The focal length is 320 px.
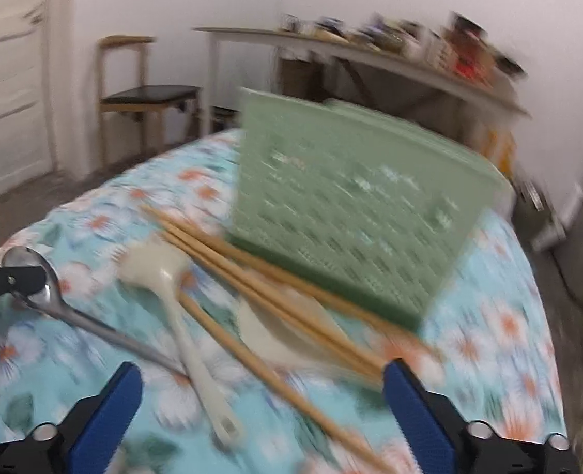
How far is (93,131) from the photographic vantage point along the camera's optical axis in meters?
1.312

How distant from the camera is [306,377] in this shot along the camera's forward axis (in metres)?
0.188

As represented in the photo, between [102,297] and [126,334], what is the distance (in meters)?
0.043

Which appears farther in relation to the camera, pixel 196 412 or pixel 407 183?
pixel 407 183

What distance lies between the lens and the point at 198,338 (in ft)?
0.637

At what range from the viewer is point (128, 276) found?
0.717ft

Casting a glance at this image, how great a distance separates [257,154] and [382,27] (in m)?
1.875

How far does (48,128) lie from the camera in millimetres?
1255

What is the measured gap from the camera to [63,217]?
0.268 m

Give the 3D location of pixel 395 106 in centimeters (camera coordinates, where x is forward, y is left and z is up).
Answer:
(179.4, -64.6, 82.1)

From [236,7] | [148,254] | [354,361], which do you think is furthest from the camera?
[236,7]

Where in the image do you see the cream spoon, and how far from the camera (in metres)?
(179, 325), 0.194 metres

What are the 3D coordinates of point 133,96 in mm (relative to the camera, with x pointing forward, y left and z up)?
(1170, 662, 635)

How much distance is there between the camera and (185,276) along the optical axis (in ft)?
0.763

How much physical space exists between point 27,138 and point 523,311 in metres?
1.927

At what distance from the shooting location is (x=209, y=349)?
0.619ft

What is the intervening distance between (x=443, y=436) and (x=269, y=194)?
211 mm

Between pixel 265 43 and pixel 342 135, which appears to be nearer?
pixel 342 135
